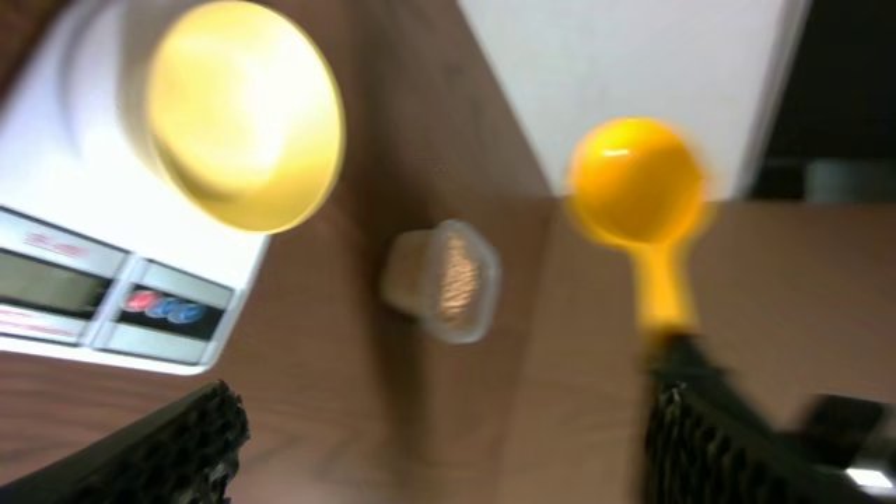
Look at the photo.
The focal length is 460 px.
| sideways alignment to the scoop near (639, 209) | right: 9.0 cm |
| lateral correction for the pale yellow bowl near (244, 104) | left |
| approach-axis distance from the fingertips to the pale yellow bowl near (244, 104) | 21.1 cm |
| the white scale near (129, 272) lateral position vs fingertips | left: 17.6 cm |
| fingertip approach offset of the scoop near (639, 209) | 13.3 cm |
